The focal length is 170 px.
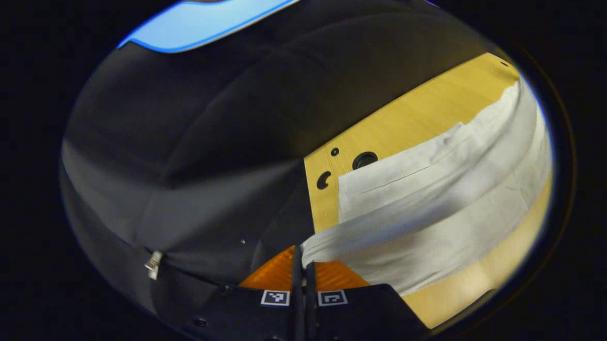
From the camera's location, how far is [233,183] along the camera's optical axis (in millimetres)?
383

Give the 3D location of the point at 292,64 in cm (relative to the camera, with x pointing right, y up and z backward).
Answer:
(-1.7, 18.7, -20.4)

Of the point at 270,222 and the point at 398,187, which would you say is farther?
the point at 270,222

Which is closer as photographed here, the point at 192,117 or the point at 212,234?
the point at 192,117

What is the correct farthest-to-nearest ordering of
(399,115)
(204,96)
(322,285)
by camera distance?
1. (399,115)
2. (204,96)
3. (322,285)

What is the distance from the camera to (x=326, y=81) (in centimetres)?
25.0

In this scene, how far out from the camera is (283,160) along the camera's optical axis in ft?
1.41

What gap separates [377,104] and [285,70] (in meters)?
0.24

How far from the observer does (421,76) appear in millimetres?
266

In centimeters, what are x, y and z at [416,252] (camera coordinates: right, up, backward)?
(14.7, -12.2, -15.3)

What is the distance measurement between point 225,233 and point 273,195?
184 mm

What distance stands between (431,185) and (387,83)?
0.842ft

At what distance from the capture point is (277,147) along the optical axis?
1.234ft

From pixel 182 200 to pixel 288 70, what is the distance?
39.1 centimetres

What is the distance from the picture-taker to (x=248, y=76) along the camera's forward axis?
202 millimetres

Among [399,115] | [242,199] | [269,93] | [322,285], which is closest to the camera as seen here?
[322,285]

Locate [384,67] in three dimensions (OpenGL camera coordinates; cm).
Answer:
(15.9, 23.4, -23.6)

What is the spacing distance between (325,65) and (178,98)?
24.8 cm

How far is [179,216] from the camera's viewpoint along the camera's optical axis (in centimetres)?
31.0

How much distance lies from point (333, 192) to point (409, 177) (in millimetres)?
159

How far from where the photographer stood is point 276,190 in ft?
1.47

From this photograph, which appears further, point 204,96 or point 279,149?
point 279,149

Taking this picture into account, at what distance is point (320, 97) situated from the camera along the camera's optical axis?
0.28 meters
